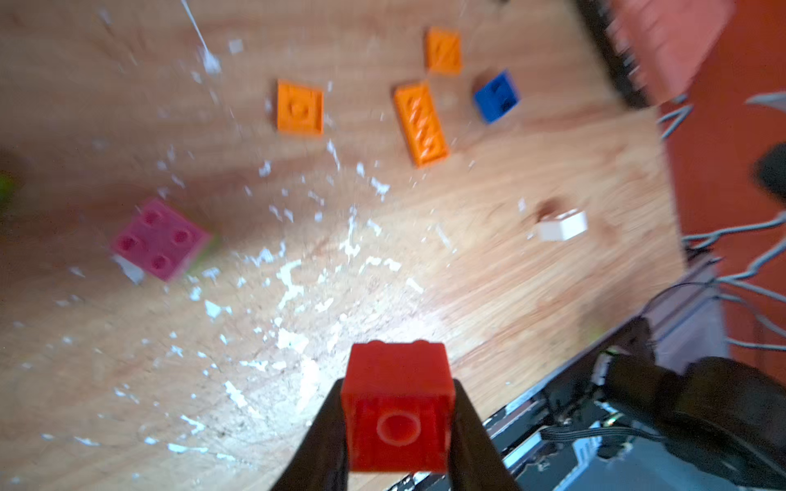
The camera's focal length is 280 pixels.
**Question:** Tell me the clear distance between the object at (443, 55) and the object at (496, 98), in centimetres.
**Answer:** 2.5

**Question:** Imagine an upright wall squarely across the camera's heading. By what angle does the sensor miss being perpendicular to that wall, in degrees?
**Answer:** 21

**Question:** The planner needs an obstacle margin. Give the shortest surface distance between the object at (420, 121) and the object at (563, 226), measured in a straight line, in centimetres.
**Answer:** 13.2

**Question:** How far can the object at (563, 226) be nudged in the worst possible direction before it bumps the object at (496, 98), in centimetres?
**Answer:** 11.2

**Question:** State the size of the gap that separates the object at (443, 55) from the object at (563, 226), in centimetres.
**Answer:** 16.7

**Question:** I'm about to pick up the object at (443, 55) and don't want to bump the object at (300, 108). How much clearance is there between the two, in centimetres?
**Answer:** 10.5

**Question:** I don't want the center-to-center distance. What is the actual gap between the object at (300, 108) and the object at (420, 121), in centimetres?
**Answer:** 6.1

